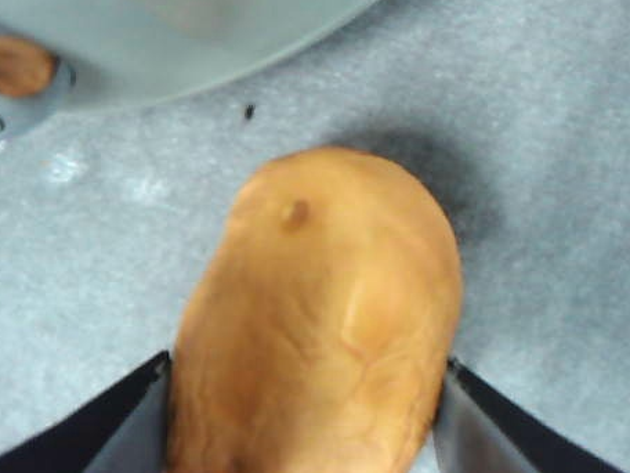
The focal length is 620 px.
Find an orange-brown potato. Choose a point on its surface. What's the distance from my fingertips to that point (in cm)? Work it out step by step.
Where the fingertips would meet: at (315, 396), depth ≈ 12.3 cm
Orange-brown potato: at (314, 360), depth ≈ 10.1 cm
Forward = object depth - fingertip depth = 10.1 - 12.3 = -2.2 cm
Right of the fingertips ≈ 0.0 cm
Down from the fingertips ≈ -1.1 cm
Total distance = √(forward² + right² + down²) = √((-2.2)² + 0.0² + (-1.1)²) = 2.5 cm
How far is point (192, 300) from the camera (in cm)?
11.7
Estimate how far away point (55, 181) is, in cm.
17.5
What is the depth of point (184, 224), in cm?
16.9
